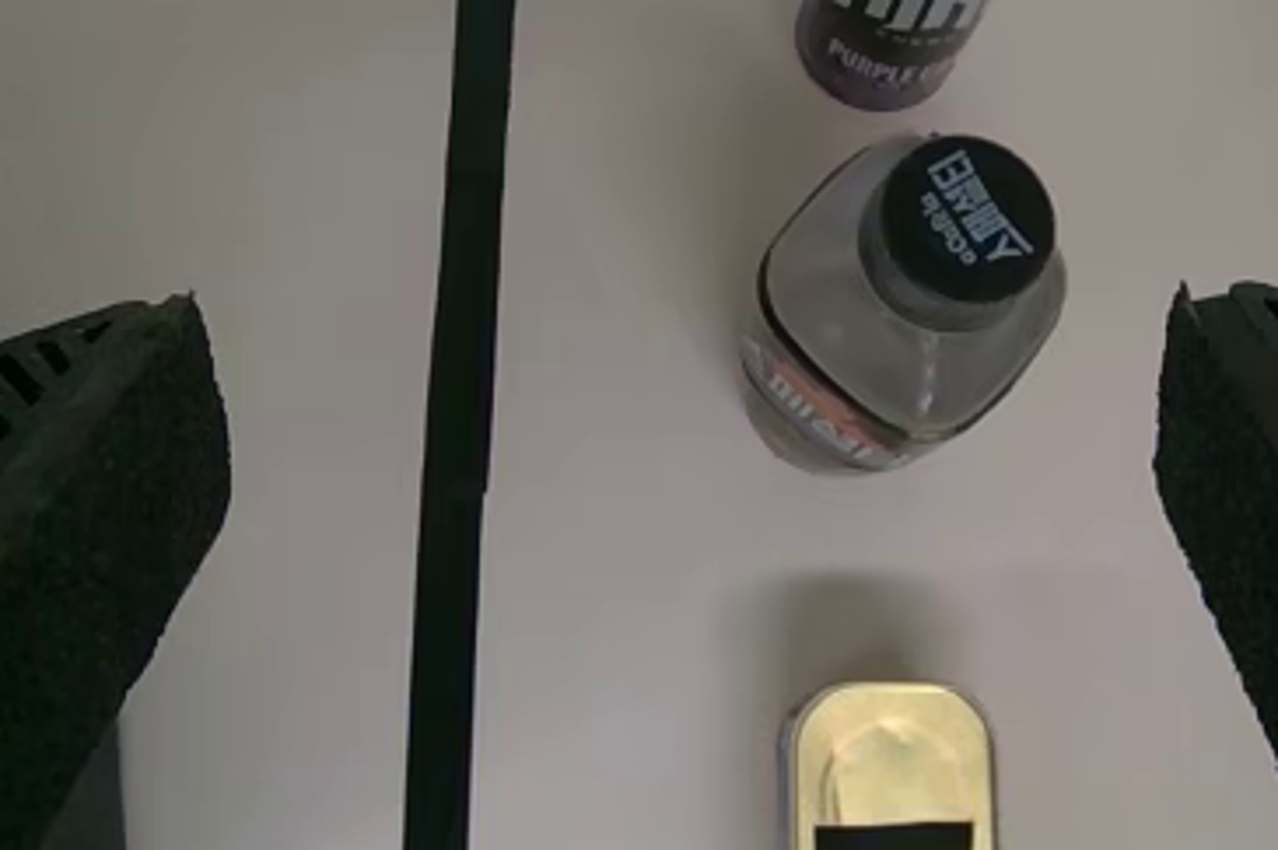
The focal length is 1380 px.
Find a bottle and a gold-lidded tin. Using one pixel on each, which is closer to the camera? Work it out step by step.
Bottle: pixel (915, 281), depth ≈ 28.4 cm
Gold-lidded tin: pixel (894, 778), depth ≈ 36.6 cm
Comparison: 28.4 < 36.6
Closer to the camera: bottle
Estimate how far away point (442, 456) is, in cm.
42.0
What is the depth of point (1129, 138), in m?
0.486
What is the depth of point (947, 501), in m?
0.438
